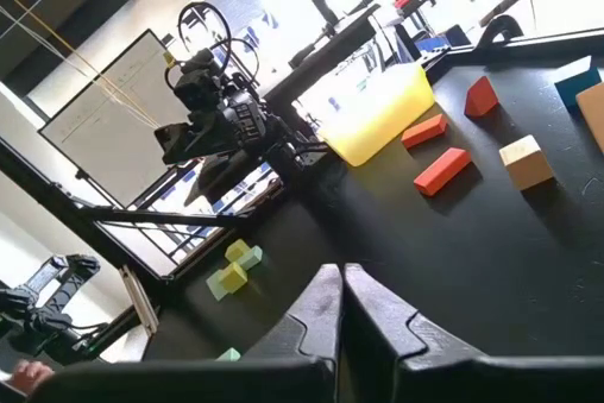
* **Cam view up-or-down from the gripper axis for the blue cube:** up
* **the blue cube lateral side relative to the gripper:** right
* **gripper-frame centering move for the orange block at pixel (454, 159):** right by 148 mm, down by 35 mm
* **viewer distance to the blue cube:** 357 mm
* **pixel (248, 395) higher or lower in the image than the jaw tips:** lower
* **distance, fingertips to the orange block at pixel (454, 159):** 353 mm
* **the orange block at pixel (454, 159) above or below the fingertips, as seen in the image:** above
